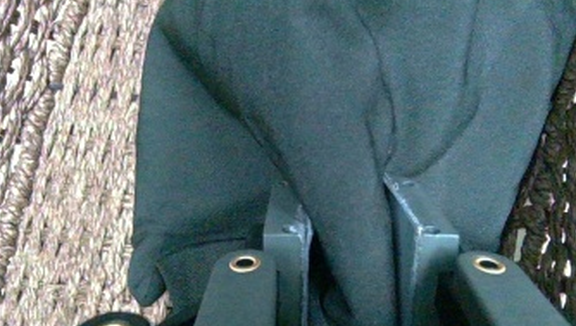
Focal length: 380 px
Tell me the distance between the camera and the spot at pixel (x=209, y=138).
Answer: 12 centimeters.
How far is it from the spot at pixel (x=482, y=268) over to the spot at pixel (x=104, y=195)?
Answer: 18 centimeters.
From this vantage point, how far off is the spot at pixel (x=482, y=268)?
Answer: 7 centimeters.
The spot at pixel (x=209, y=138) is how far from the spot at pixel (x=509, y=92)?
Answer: 10 centimeters.
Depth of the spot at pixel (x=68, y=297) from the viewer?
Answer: 19 centimeters.
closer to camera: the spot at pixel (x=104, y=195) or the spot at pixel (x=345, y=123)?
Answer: The spot at pixel (x=345, y=123).
